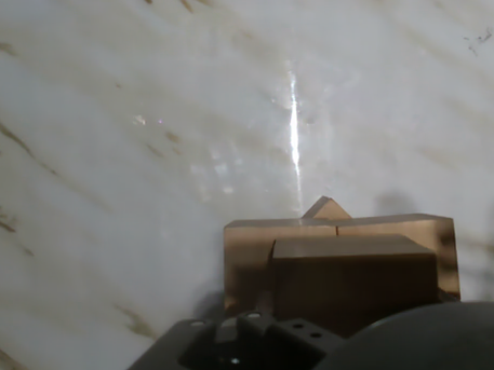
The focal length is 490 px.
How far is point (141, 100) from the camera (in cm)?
36.9
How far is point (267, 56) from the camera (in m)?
0.37
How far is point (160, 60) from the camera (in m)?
0.37
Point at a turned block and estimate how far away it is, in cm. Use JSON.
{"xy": [352, 279], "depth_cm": 18.8}
